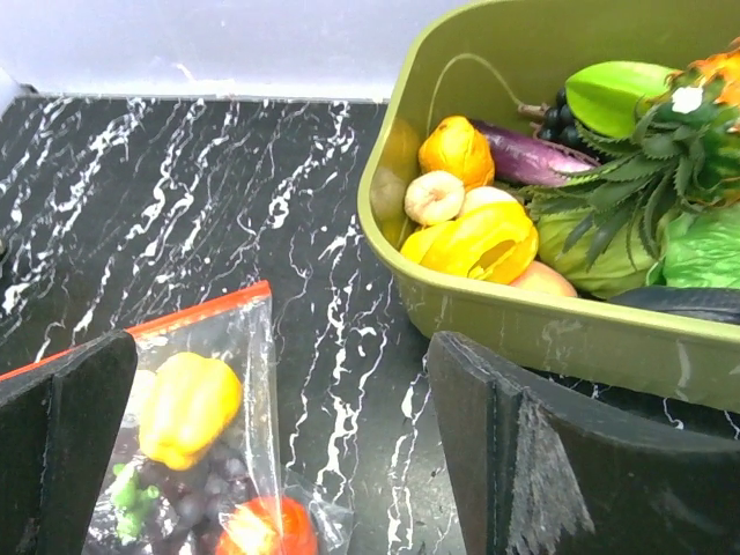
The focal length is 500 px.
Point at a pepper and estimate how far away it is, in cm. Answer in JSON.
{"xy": [479, 248], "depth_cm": 34.2}
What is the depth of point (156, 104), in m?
0.74
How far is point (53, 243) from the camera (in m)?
0.65
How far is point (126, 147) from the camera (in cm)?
70.6
